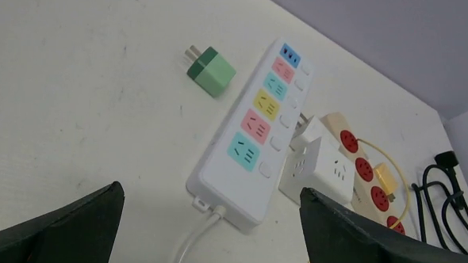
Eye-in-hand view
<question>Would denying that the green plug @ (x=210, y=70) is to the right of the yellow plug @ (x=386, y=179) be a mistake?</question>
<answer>no</answer>
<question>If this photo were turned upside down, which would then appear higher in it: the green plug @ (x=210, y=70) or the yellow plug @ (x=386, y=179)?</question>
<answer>the yellow plug</answer>
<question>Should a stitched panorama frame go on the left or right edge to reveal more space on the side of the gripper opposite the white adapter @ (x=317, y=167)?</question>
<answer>left</answer>
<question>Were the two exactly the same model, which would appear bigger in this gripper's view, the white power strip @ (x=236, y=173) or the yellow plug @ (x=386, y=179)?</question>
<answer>the white power strip</answer>
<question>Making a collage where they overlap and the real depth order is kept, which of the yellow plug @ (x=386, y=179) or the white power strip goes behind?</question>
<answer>the yellow plug</answer>
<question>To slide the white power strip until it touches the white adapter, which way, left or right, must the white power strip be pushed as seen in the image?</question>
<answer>right</answer>
